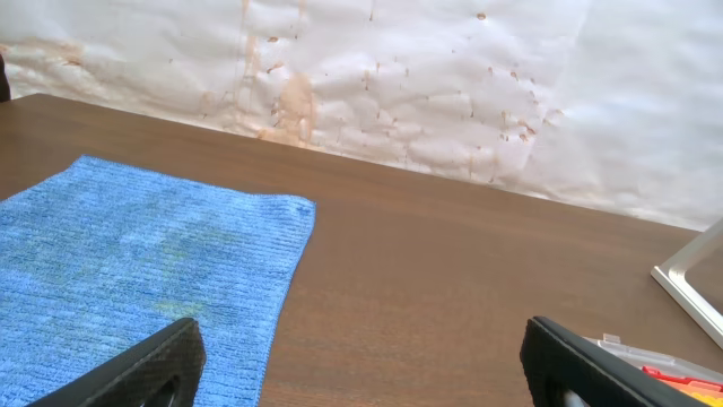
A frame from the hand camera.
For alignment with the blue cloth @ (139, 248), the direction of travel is left.
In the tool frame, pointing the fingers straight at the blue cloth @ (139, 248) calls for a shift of 21.7cm to the left and 11.7cm down.
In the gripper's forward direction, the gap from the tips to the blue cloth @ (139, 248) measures 20.6cm.
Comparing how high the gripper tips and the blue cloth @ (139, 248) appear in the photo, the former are lower.
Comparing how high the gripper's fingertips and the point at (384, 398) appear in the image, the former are higher.
